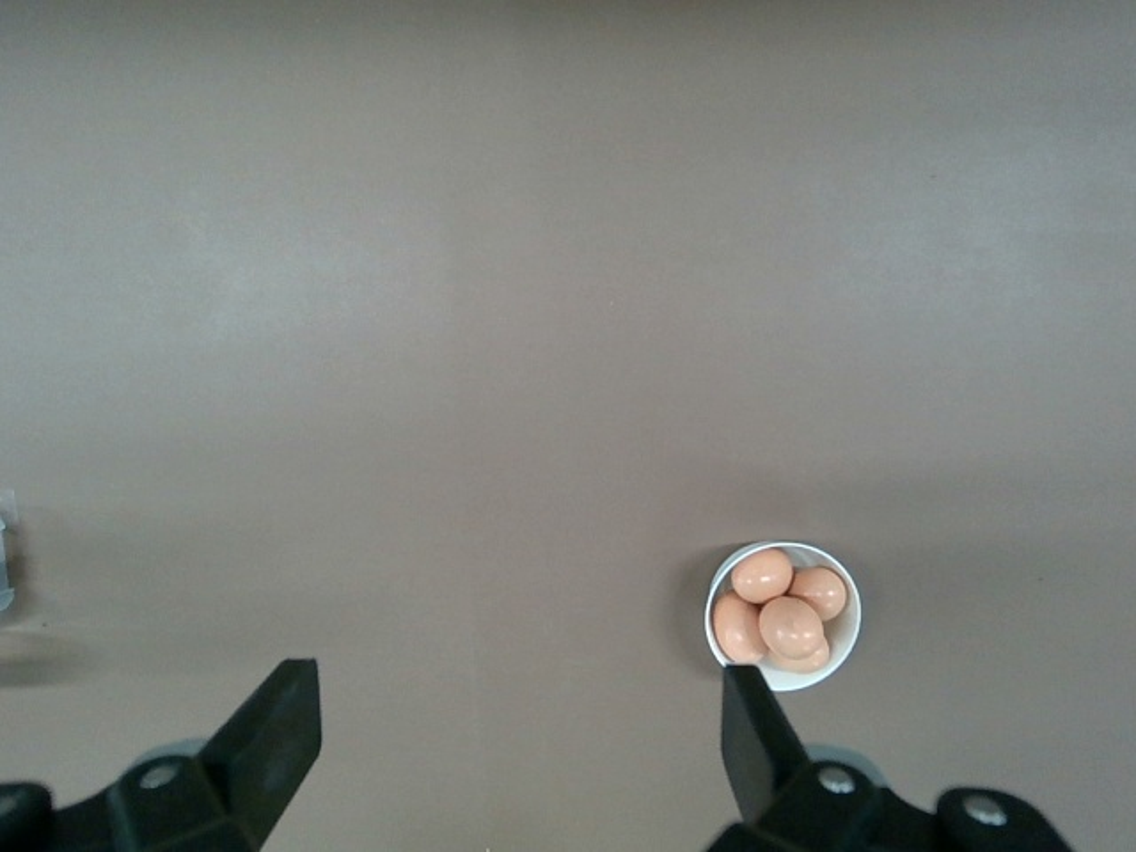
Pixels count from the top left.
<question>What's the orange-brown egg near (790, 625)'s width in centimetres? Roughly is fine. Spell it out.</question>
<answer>five centimetres</answer>
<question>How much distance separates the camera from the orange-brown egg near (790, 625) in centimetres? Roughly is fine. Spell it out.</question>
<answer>fifty centimetres</answer>
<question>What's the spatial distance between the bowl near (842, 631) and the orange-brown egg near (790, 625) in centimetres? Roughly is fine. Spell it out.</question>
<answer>five centimetres</answer>
